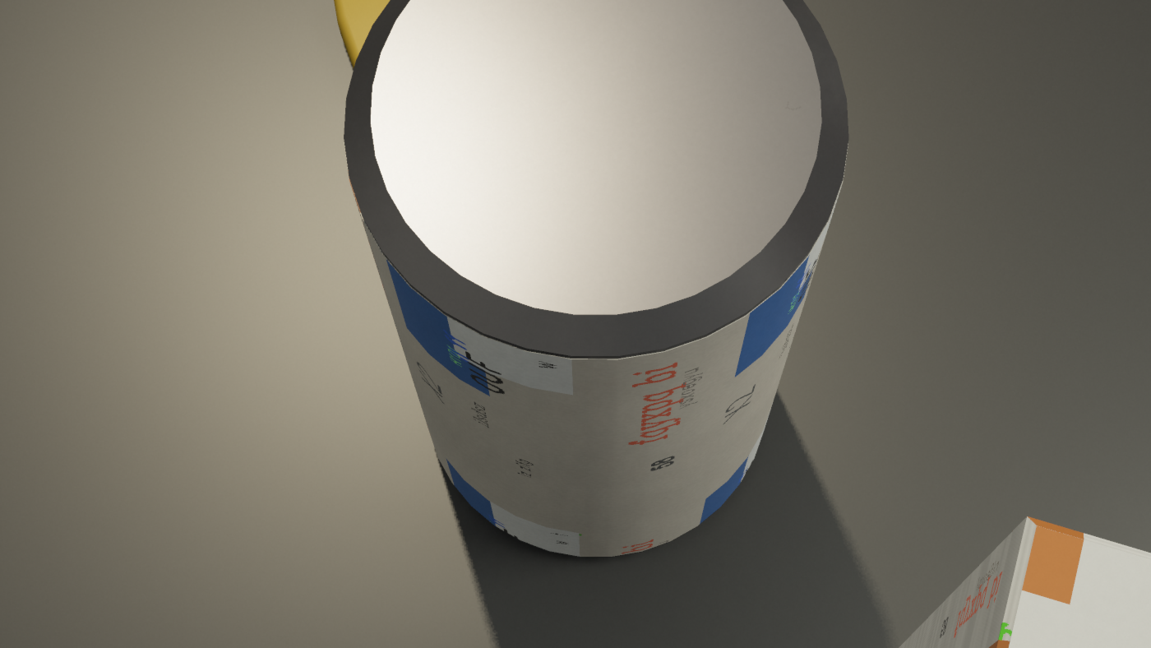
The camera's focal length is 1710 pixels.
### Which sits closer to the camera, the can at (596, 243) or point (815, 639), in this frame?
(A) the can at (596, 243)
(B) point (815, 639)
A

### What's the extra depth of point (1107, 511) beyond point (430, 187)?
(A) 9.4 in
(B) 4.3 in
B

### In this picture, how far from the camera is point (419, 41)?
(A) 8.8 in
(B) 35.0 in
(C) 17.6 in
A

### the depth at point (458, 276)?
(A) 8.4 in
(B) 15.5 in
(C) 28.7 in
A

